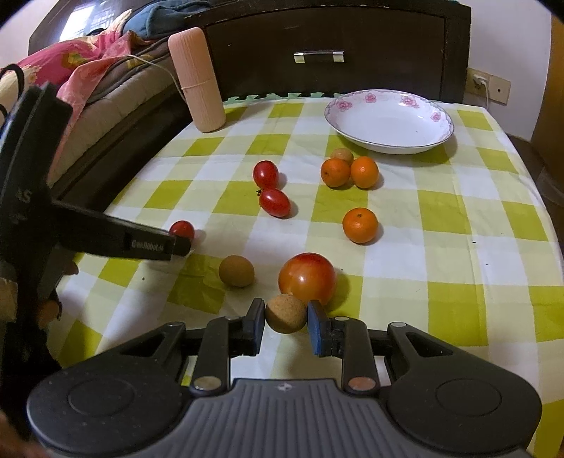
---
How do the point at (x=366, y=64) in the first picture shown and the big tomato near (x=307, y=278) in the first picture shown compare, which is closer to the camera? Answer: The big tomato near (x=307, y=278) in the first picture shown.
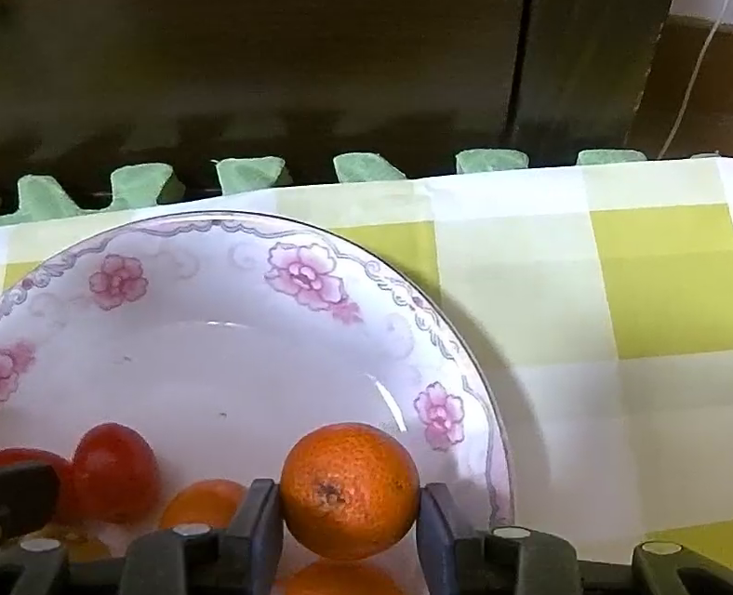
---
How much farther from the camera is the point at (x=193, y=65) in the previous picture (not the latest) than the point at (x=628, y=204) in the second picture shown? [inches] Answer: 3.0 inches.
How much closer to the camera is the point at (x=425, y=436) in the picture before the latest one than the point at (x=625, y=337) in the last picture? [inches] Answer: 7.3 inches.
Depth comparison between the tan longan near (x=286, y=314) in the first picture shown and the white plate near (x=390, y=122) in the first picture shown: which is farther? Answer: The white plate.
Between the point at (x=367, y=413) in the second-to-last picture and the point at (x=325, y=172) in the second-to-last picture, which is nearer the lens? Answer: The point at (x=367, y=413) in the second-to-last picture.
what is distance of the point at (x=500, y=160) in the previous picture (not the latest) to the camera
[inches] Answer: 10.5 inches.
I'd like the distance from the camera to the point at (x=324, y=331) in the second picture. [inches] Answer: 8.5 inches.
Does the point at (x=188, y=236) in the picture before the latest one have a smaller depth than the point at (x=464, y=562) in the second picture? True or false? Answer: False.
